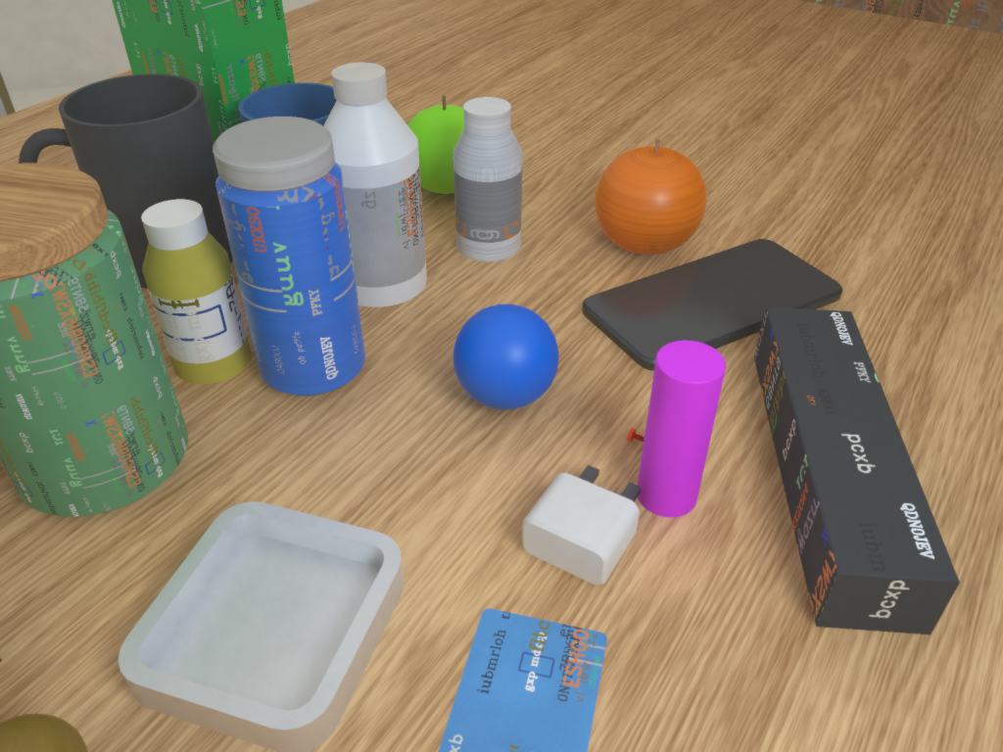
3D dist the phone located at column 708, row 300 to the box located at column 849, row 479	18.5 cm.
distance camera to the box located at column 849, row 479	37.4 cm.
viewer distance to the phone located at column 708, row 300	53.2 cm.
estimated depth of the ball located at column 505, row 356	42.7 cm.
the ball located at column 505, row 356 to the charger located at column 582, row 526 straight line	10.0 cm.
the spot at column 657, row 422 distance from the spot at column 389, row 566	13.2 cm.
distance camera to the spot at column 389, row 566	36.2 cm.
